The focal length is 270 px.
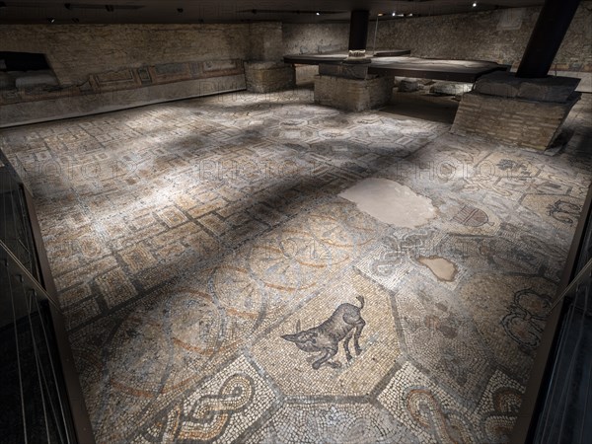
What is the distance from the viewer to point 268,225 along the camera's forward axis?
3.06 meters

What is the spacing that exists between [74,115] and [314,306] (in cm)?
875

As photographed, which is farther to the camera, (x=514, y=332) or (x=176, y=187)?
(x=176, y=187)

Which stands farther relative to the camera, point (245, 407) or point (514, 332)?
point (514, 332)

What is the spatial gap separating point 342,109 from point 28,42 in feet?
24.8

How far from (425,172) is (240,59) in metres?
8.48

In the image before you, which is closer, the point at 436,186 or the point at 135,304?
the point at 135,304

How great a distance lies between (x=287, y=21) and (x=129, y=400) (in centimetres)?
1172

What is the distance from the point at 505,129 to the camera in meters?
4.83

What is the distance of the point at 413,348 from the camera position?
6.10ft

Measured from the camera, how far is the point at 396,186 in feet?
12.3

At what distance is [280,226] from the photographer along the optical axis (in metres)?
3.04

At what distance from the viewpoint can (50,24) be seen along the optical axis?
6320 millimetres

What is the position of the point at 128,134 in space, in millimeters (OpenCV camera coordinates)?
(-3655, -1909, 5922)

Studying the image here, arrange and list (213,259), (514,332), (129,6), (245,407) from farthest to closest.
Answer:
(129,6), (213,259), (514,332), (245,407)

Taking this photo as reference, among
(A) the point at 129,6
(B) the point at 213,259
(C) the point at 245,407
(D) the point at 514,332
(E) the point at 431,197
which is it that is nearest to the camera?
(C) the point at 245,407

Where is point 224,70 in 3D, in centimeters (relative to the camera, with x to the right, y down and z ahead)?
(-250, -530, 948)

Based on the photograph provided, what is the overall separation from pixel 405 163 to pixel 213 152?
10.9 ft

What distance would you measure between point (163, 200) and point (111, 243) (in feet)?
2.92

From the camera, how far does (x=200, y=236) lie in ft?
9.62

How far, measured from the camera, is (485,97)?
192 inches

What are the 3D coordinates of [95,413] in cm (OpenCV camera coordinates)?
(-116, 110, 156)

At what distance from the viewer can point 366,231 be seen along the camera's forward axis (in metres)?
2.92
